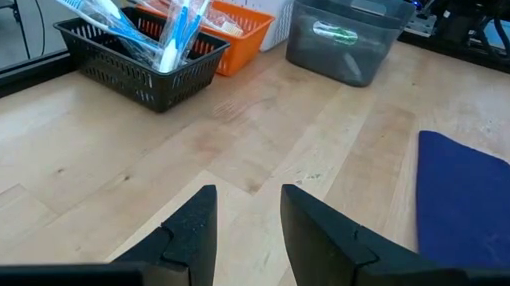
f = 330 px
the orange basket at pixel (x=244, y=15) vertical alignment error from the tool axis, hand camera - Up: 2.5 inches
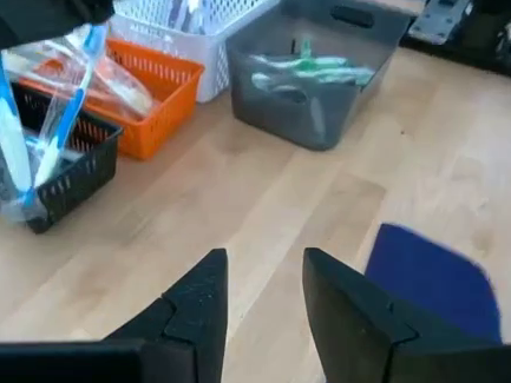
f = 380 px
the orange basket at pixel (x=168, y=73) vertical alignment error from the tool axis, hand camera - Up: 1.5 inches
